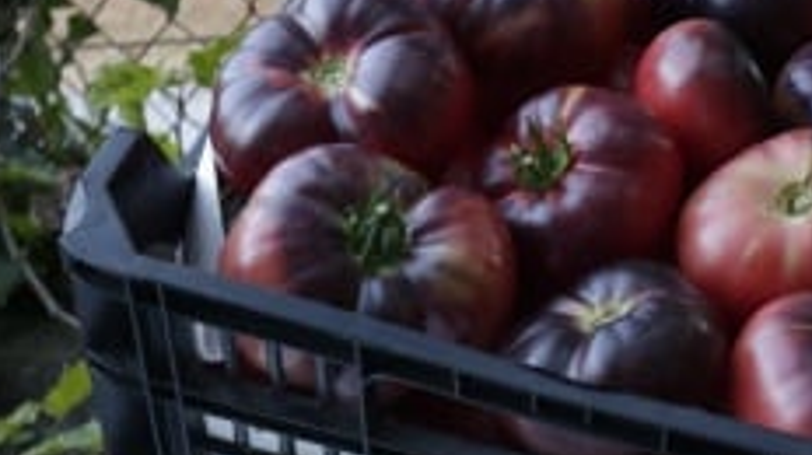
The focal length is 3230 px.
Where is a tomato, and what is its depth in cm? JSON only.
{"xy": [369, 253], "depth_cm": 89.1}
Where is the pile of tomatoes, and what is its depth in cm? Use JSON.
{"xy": [736, 57], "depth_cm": 98.8}
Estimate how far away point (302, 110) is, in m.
0.947
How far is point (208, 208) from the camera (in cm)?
95.2
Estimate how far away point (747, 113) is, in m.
0.982
